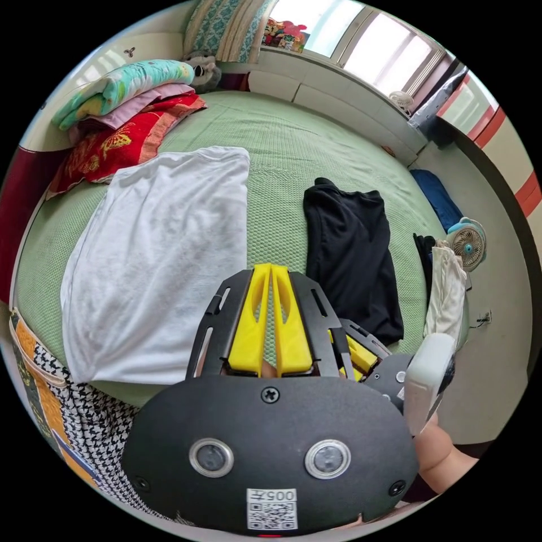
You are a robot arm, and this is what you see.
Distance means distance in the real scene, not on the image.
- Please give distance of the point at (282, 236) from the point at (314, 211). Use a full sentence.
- Measured in 3D, the distance from the point at (282, 236) to the point at (314, 211) is 3.8 inches.
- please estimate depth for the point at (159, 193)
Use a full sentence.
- In camera coordinates, the point at (159, 193) has a depth of 7.4 inches.
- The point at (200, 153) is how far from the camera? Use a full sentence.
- The point at (200, 153) is at a depth of 8.6 inches.
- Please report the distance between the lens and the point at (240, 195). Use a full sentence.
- The point at (240, 195) lies at roughly 8.3 inches from the camera.
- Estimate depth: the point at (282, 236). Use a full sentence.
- The point at (282, 236) appears at a camera distance of 11.5 inches.
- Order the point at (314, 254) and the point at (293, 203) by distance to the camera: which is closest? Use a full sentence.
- Of the point at (293, 203) and the point at (314, 254), the one nearer the lens is the point at (314, 254).
